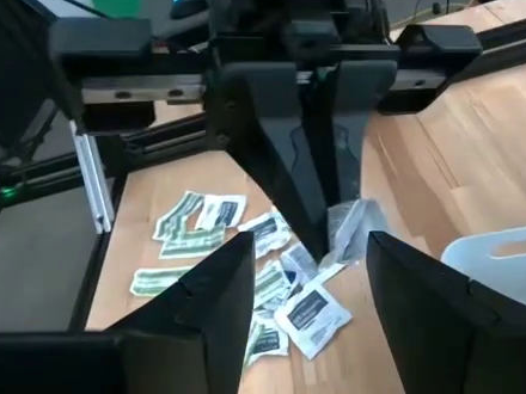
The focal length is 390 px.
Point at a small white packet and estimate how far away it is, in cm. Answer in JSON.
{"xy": [311, 316], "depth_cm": 34.3}
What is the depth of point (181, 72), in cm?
15.2
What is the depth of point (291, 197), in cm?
15.1
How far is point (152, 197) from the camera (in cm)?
52.0
